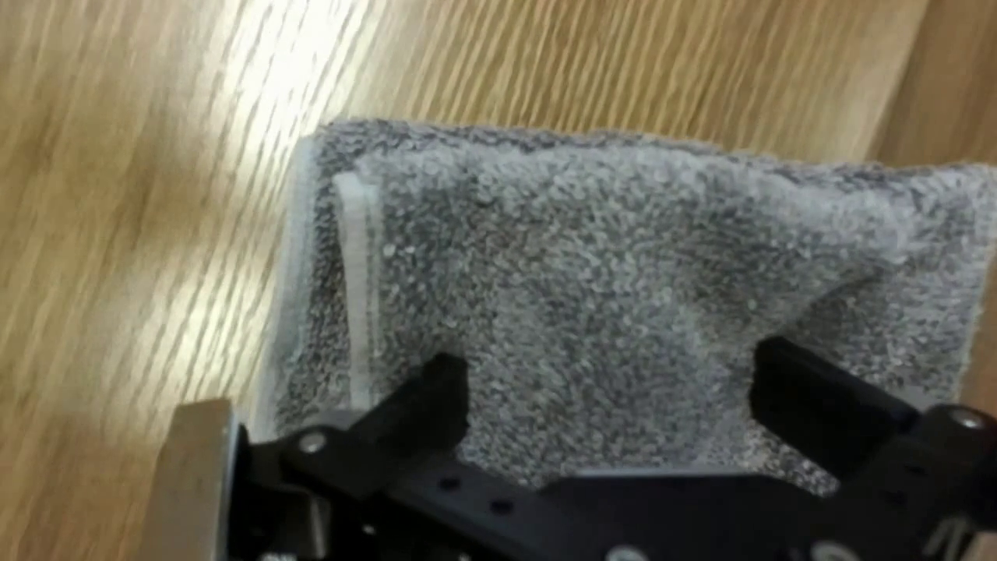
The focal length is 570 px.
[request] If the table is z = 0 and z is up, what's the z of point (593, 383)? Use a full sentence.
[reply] Measured up from the table, point (593, 383) is at 0.015 meters.
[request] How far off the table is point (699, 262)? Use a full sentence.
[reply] Point (699, 262) is 0.019 meters above the table.
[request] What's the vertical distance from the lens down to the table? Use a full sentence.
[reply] The camera is 0.154 meters above the table.
